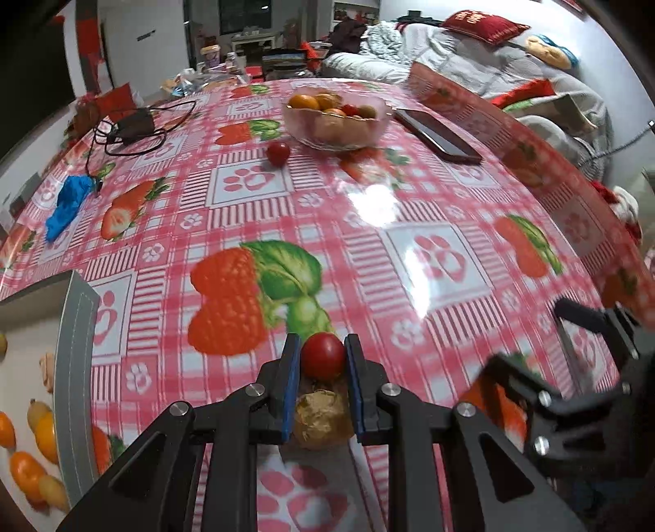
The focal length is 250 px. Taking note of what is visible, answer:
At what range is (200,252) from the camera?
6.26 inches

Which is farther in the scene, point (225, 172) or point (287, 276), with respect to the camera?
point (225, 172)

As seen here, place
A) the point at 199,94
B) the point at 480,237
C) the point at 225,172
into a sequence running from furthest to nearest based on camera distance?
the point at 199,94 → the point at 225,172 → the point at 480,237

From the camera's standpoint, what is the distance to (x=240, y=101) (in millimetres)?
358

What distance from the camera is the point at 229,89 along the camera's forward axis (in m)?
0.41

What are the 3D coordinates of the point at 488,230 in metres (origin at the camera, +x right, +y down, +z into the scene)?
(0.150, -0.044, 0.187)

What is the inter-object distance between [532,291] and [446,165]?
0.17m

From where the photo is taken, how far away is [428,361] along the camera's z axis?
0.404 ft

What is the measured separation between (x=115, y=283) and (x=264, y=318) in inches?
4.88

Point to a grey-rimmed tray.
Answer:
[73,368]

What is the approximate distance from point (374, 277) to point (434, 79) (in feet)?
1.75

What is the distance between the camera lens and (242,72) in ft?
2.25

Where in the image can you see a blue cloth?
(67,201)

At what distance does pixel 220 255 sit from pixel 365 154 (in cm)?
18.2

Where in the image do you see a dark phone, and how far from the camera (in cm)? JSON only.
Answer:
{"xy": [438, 133], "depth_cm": 28.1}

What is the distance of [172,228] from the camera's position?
6.76 inches

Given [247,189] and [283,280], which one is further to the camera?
[247,189]

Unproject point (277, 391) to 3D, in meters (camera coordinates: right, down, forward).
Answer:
(-0.014, 0.035, 0.073)

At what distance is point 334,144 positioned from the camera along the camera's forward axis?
0.22m

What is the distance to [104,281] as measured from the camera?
142 mm

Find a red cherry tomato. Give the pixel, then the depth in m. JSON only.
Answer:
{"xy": [323, 355], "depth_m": 0.101}
